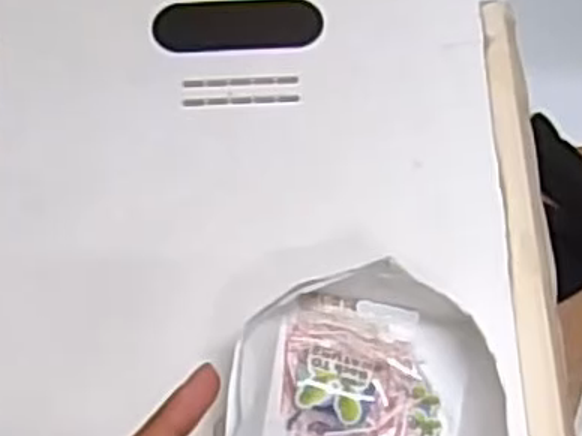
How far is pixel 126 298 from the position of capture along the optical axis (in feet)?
2.048

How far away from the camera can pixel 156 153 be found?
0.658m

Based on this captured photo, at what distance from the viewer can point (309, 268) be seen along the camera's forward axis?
0.632m

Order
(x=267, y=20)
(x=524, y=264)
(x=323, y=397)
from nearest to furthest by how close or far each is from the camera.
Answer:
(x=323, y=397)
(x=524, y=264)
(x=267, y=20)

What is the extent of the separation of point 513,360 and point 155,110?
30.2cm

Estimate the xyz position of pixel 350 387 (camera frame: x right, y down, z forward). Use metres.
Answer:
(0.036, 0.104, 0.561)

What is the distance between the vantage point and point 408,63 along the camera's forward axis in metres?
0.678

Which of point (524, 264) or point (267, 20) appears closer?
point (524, 264)

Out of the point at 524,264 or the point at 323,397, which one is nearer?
the point at 323,397

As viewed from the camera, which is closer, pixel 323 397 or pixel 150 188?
pixel 323 397

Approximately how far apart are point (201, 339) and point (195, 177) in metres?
0.116

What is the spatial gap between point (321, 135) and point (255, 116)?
0.049m

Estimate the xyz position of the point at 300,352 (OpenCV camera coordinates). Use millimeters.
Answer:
(6, 85, 574)

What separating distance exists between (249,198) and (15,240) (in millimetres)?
162

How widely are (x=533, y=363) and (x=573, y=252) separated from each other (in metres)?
0.240

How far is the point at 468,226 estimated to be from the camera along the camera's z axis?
2.066ft

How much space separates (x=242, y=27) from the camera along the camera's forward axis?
2.283 feet

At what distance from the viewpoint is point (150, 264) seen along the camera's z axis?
634mm

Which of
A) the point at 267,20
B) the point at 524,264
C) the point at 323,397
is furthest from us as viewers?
the point at 267,20

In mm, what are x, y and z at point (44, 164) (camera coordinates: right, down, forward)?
(-171, -36, 646)

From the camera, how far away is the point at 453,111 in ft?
2.171

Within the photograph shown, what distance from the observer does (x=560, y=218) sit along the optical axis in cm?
81.0

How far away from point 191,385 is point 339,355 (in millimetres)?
258
